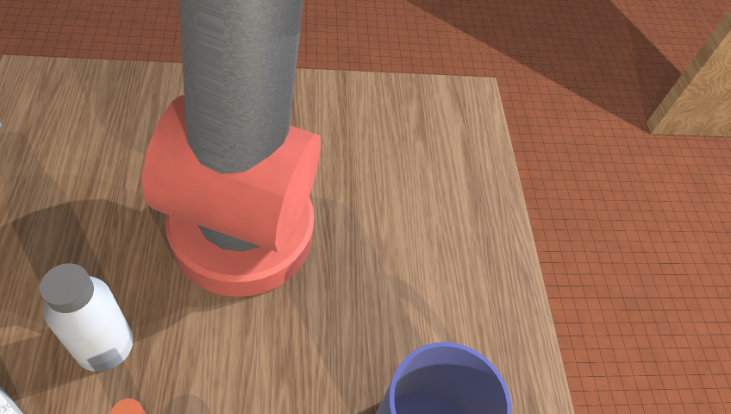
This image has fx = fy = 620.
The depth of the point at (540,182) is 1.609 meters.
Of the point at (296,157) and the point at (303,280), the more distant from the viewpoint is the point at (303,280).
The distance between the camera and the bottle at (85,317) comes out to 0.415 meters.
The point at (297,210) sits 0.496 meters from the camera.
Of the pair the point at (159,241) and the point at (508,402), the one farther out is the point at (159,241).
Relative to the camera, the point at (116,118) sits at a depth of 0.618 meters.
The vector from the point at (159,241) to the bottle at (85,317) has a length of 0.140 meters.
